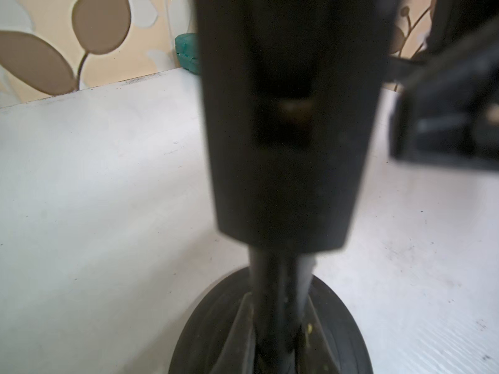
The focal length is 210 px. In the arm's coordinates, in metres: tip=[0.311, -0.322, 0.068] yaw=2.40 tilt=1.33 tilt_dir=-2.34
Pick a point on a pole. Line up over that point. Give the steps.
Pole: pixel (278, 291)
Going straight down, the gripper lands at: (269, 343)
Error right in the image ~ -0.004 m
Error up in the image ~ -0.016 m (measured in the arm's xy plane; from this camera angle, the point appears above the landing spot)
Image right, in the arm's axes = (cos(yaw), sin(yaw)) = (cos(2.40), sin(2.40)) = (-0.737, 0.675)
Image up, in the arm's axes = (-sin(yaw), cos(yaw)) = (-0.675, -0.737)
Move = error right * image right + error up * image up = -0.004 * (-0.737, 0.675) + (-0.016) * (-0.675, -0.737) = (0.014, 0.009) m
New position = tip + move = (0.311, -0.322) + (0.014, 0.009) = (0.325, -0.313) m
Length of the move = sqrt(0.014**2 + 0.009**2) = 0.017 m
Lined up already (within 0.02 m)? 0.017 < 0.02, so yes
